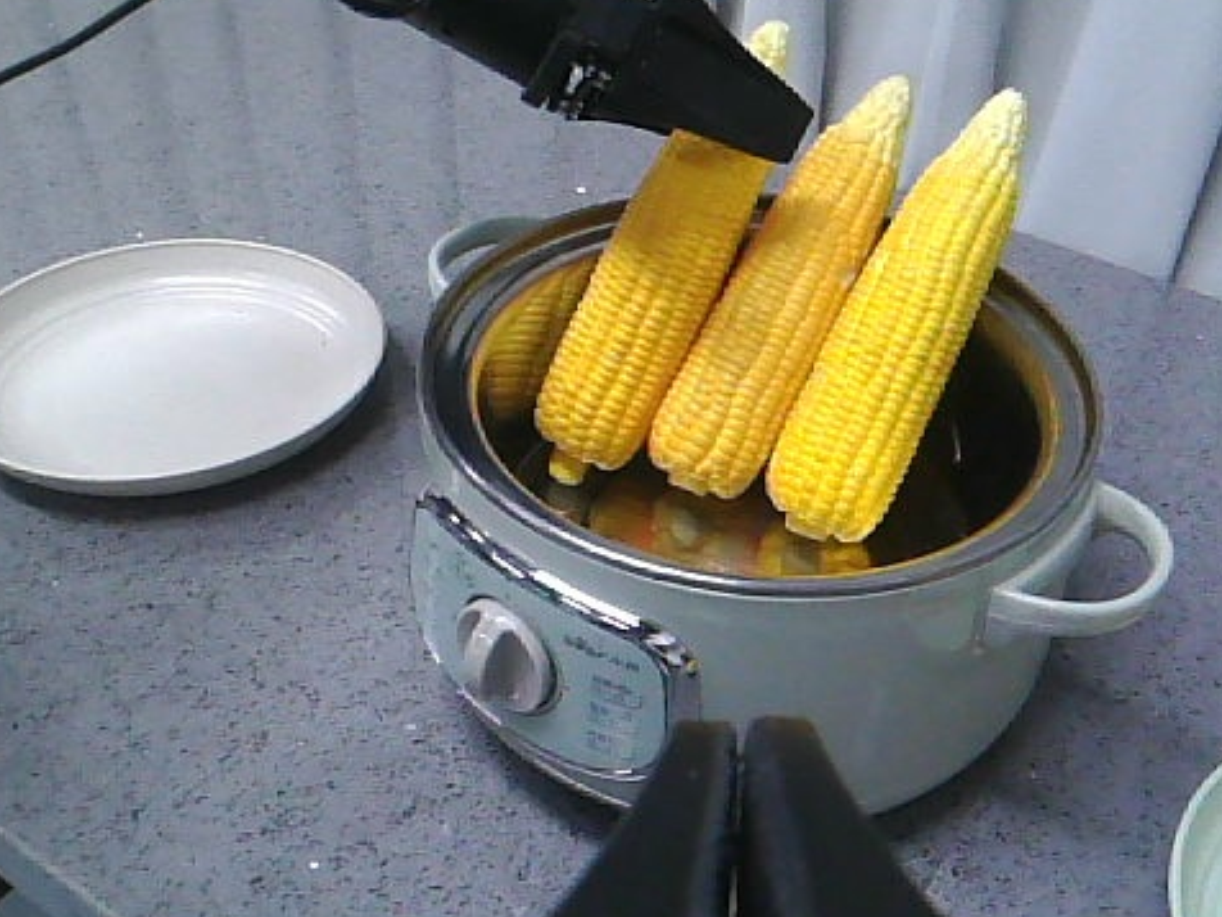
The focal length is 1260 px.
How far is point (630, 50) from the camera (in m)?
0.401
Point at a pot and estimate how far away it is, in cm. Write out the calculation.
Location: (604, 612)
Edges: (422, 495), (1161, 524)
Size in pixels = √((1161 − 422)² + (524 − 495)²) = 740 px
Actual size ≈ 24.0 cm
Depth = focal length × actual size / size in pixels = 1260 × 24.0 / 740 = 40.9 cm
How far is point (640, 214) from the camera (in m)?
0.485
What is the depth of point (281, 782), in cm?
45.7
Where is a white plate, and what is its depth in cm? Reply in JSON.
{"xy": [160, 368], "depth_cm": 62.3}
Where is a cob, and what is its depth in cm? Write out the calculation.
Location: (856, 422)
Edges: (804, 532), (1018, 93)
Size in pixels = √((1018 − 804)² + (532 − 93)²) = 488 px
Actual size ≈ 18.3 cm
Depth = focal length × actual size / size in pixels = 1260 × 18.3 / 488 = 47.2 cm
